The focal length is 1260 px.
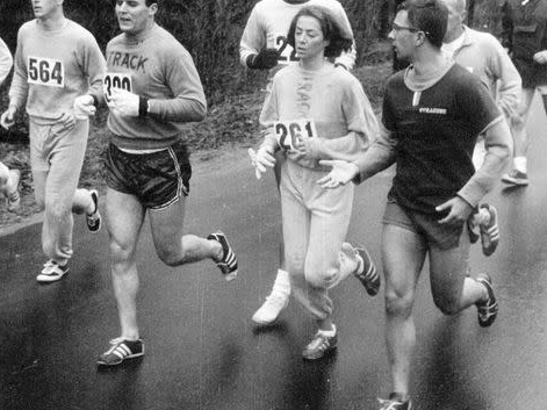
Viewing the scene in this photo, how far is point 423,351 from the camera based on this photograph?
22.2 feet

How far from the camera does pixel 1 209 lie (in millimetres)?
10559

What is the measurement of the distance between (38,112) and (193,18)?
29.4ft

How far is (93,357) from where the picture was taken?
22.0ft

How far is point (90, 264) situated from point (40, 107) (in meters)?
1.28

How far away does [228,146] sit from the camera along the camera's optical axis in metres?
13.9

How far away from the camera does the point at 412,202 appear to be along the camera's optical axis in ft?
19.0

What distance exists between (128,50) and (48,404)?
6.25ft

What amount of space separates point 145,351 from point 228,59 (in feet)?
34.9

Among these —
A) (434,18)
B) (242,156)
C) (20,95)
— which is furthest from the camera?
(242,156)

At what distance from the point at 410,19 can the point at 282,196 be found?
1409 mm

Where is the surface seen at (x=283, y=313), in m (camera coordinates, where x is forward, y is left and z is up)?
(7.48, -0.06, -0.64)

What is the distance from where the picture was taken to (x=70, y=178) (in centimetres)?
802

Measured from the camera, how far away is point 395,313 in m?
5.69

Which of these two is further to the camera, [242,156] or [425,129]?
[242,156]

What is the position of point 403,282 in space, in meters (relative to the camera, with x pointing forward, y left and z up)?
(5.68, -0.59, -0.35)

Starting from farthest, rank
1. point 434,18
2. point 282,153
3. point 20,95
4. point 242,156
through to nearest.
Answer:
point 242,156 → point 20,95 → point 282,153 → point 434,18

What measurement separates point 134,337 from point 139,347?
0.07m

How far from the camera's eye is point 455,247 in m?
5.87

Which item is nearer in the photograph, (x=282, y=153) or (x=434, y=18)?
(x=434, y=18)

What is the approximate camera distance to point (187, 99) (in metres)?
6.58

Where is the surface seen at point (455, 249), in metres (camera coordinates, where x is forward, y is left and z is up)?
(5.87, -0.85, -0.21)
